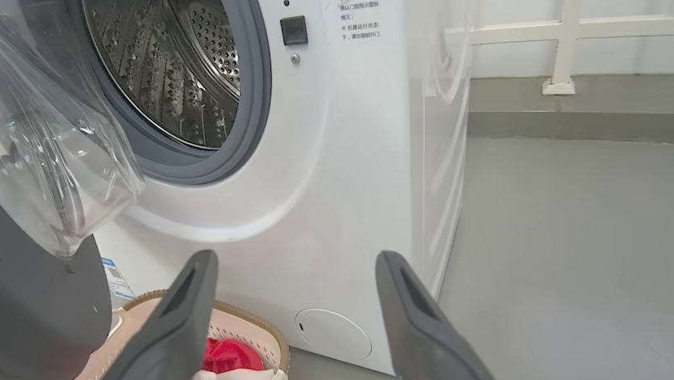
The white railing located at column 577, row 27 and the spot at column 644, row 119: distance? In centimetres, please. Format: JSON
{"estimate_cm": 28.6}
Would the white railing located at column 577, row 27 be farther from the viewpoint than the spot at column 328, row 185? Format: JSON
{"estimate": true}
What's the range from the camera to the spot at column 628, row 40? In centimetres, please. Format: JSON
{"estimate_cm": 120.6}
I'd like the distance from the camera to the spot at column 452, row 183. In centimetres, please. Format: JSON
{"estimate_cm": 69.4}
